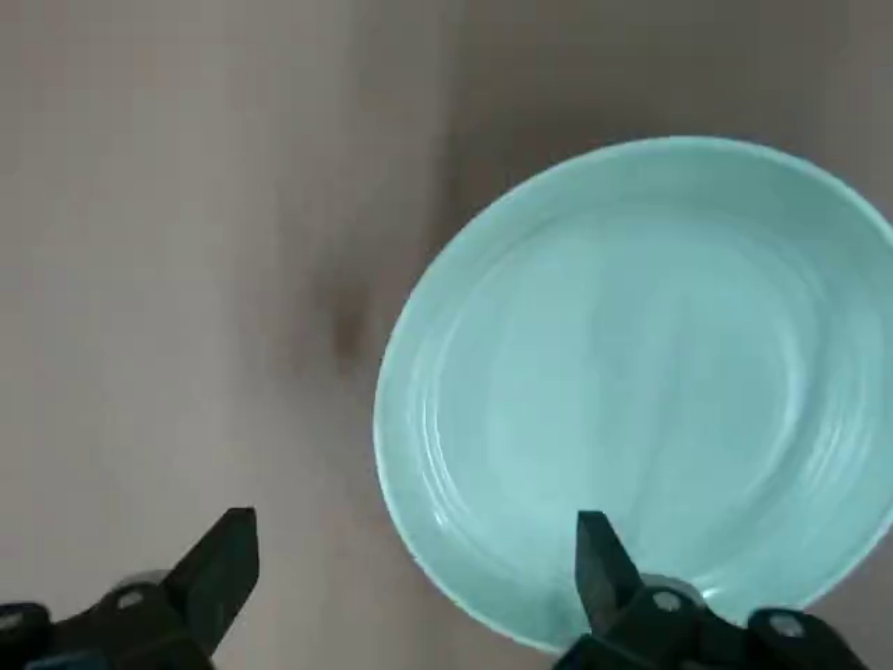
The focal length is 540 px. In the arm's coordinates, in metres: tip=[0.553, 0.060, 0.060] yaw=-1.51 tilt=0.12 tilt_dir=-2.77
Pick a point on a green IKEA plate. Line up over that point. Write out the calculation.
Green IKEA plate: at (646, 342)
Where the gripper would land: (424, 441)
Error right in the picture: about 0.085 m
Error up in the picture: about 0.037 m
Picture right, in the arm's axes = (cos(yaw), sin(yaw)) = (cos(-1.51), sin(-1.51)) = (0.061, -0.998)
Picture up, in the arm's axes = (-sin(yaw), cos(yaw)) = (0.998, 0.061)
Move = error right * picture right + error up * picture up = 0.085 * (0.061, -0.998) + 0.037 * (0.998, 0.061) = (0.042, -0.083) m
Goal = tip + move = (0.553, 0.060) + (0.042, -0.083) = (0.595, -0.023) m
Length of the move = sqrt(0.042^2 + (-0.083)^2) = 0.093 m
Already lined up (within 0.02 m)? 0.093 >= 0.02, so no
